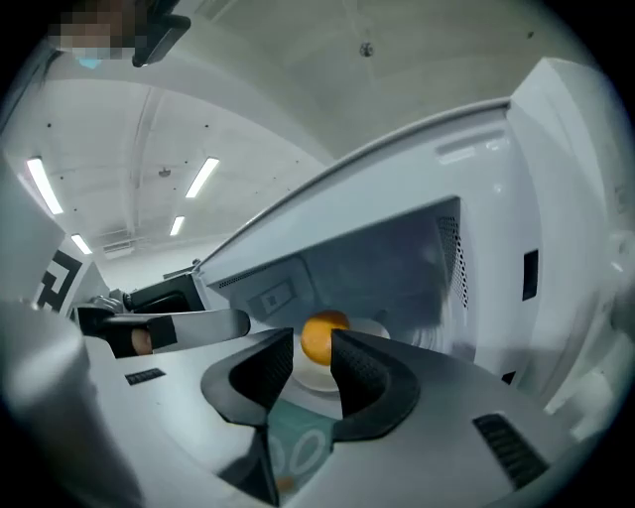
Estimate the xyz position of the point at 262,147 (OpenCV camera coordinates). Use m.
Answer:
(-1.160, -2.355, 2.814)

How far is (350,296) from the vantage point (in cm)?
36.7

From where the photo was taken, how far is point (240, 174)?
3275 mm

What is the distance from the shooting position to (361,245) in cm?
32.6

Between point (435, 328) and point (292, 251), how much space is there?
0.742ft

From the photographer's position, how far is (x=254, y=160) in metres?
3.07

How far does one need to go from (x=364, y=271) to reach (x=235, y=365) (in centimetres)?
32.5

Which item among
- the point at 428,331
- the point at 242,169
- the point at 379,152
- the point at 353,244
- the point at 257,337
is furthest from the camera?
the point at 242,169

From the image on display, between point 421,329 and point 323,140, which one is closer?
point 421,329

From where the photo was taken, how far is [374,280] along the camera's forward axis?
1.078 ft

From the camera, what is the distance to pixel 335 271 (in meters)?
0.38

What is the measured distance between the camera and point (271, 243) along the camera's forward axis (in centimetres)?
9.6

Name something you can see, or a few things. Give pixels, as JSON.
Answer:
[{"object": "orange", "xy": [322, 338]}, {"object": "white plate", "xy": [316, 378]}]

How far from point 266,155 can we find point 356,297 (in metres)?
3.86

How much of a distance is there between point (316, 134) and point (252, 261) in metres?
2.04

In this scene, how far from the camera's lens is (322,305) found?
395 mm

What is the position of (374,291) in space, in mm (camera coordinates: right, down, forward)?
(141, 89, 332)

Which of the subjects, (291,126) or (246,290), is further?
(291,126)
